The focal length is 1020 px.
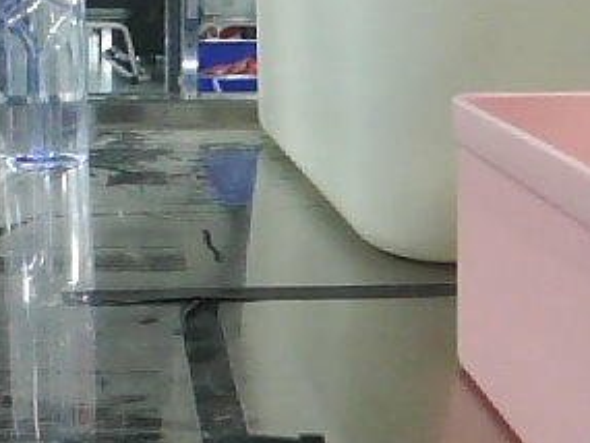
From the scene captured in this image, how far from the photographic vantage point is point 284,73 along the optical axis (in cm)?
65.6

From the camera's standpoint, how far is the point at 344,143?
52.1cm

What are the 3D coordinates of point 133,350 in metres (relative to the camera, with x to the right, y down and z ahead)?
(-0.063, 0.051, 0.395)

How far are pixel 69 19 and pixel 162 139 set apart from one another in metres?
0.15

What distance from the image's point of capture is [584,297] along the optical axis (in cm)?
28.7

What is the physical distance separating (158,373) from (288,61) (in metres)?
0.31

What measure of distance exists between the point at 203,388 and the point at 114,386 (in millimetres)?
32

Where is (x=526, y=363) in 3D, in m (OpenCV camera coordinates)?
(0.072, 0.045, 0.330)

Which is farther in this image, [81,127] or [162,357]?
[81,127]

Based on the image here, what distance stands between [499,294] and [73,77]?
14.68 inches

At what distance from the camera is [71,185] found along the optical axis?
2.026 ft

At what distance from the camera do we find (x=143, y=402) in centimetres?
35.3

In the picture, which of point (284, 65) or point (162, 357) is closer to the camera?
point (162, 357)

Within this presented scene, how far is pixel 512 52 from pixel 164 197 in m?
0.23

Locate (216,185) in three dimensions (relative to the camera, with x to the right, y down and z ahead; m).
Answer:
(-0.049, -0.023, 0.633)

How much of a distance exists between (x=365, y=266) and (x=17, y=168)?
0.26 metres

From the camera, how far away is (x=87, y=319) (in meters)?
0.42

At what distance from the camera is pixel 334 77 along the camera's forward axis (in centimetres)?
52.9

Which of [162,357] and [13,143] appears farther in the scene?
[13,143]

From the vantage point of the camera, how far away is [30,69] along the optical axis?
2.043 feet

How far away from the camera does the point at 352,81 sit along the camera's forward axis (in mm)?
500
